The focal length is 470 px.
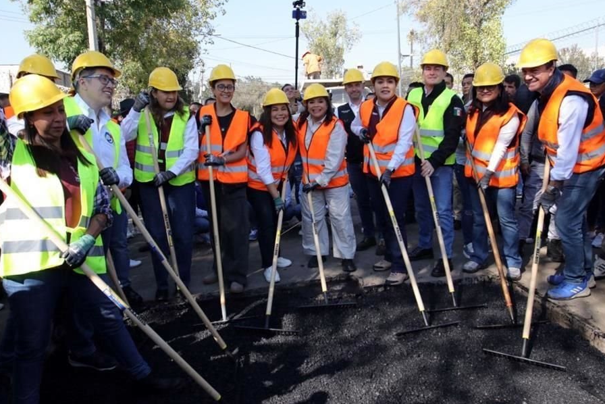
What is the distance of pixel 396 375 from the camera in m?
3.22

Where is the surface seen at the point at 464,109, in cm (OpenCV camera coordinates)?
(180, -103, 513)

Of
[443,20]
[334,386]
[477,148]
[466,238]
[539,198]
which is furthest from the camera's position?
[443,20]

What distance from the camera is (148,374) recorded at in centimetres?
304

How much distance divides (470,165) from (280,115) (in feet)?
6.57

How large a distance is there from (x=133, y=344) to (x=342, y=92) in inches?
478

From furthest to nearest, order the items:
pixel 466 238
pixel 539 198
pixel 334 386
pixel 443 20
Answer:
pixel 443 20, pixel 466 238, pixel 539 198, pixel 334 386

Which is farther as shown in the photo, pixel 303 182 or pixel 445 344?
pixel 303 182

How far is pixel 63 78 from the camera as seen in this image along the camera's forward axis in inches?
1008

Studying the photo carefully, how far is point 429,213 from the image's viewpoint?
204 inches

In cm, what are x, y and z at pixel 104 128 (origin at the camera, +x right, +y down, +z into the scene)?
(-156, -59, 371)

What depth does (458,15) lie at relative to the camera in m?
23.0

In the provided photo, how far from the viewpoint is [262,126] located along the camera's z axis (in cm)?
481

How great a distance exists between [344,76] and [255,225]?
2664 mm

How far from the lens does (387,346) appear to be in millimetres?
3620

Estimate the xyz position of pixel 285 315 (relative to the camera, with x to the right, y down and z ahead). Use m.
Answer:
(-0.16, 1.04, 4.28)

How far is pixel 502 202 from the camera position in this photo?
4470mm

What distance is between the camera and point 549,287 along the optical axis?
4256 millimetres

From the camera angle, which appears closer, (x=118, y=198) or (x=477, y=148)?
(x=118, y=198)

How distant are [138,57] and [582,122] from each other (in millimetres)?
16969

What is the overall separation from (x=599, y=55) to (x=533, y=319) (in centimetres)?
5731

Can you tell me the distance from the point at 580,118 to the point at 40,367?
4.06m

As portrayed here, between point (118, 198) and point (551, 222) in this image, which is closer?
point (118, 198)
